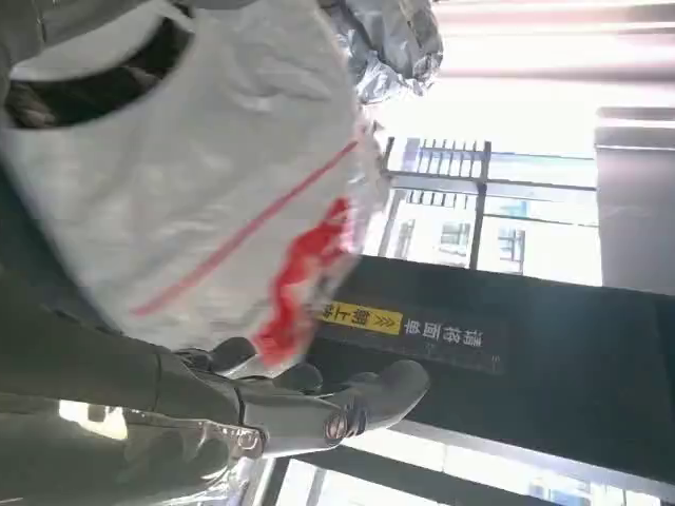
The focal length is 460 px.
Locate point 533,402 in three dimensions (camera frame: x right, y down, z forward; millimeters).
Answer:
(120, 92, 289)

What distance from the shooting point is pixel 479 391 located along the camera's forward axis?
0.298 meters

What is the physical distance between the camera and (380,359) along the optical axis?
0.321m

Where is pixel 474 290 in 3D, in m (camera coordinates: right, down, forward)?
(0.100, 0.028, 0.344)

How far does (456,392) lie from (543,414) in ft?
0.169

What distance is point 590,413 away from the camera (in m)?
0.280

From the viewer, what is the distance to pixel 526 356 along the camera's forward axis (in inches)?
12.08

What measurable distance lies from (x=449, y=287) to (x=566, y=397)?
10.5cm

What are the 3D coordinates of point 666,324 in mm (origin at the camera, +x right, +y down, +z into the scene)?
(210, 46, 304)

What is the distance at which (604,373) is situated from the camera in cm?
29.2

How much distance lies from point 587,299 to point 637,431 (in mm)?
89

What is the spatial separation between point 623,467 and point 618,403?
0.120ft

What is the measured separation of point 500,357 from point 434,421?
0.062 metres

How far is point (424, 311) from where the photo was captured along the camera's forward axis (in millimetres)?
339

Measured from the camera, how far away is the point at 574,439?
273mm

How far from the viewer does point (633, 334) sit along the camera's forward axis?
0.996ft

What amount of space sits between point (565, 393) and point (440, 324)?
8.7 cm

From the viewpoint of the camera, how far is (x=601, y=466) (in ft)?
0.862
